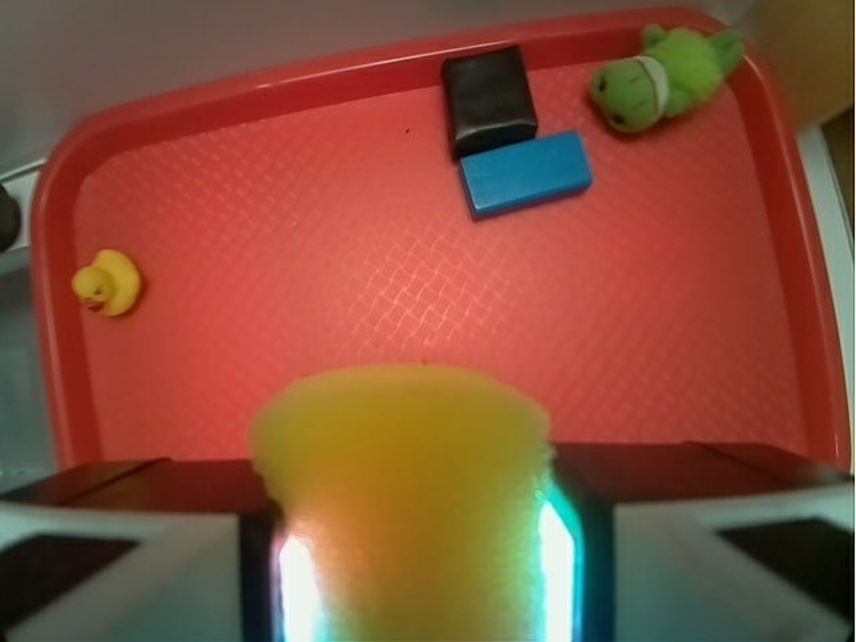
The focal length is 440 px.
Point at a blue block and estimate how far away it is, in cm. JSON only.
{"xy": [522, 174], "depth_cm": 21.7}
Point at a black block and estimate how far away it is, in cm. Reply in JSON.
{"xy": [488, 99], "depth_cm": 21.1}
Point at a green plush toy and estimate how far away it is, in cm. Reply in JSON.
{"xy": [682, 67], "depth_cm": 19.9}
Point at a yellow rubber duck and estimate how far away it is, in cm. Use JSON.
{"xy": [104, 286], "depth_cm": 21.7}
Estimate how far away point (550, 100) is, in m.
0.23
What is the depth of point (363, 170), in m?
0.23
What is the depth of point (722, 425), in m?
0.22
